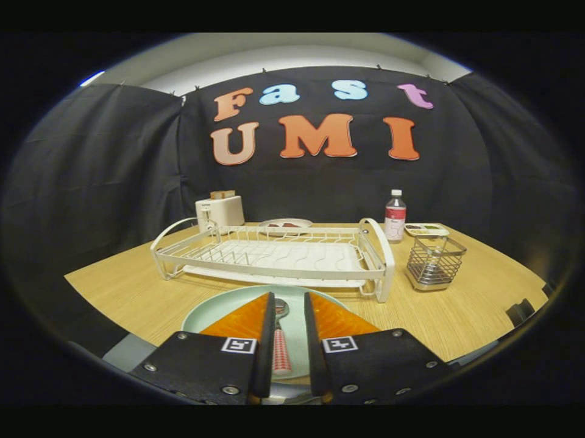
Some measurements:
(1) Estimate the camera's range to the wooden table near [131, 292].
A) 21.6 inches B) 12.1 inches C) 6.8 inches D) 38.3 inches
Solution: B
(2) What distance separates the shallow tray near [426, 229] from the camera?
A) 11.6 inches B) 23.9 inches C) 5.6 inches D) 49.1 inches
Solution: B
(3) what depth is the spot at pixel [306, 237] at
A) 12.2 inches B) 53.3 inches C) 25.5 inches D) 5.8 inches
Solution: C
(4) Is the spot at pixel [404, 160] or is the spot at pixel [197, 178] the farther one from the camera?
A) the spot at pixel [197, 178] B) the spot at pixel [404, 160]
Solution: A
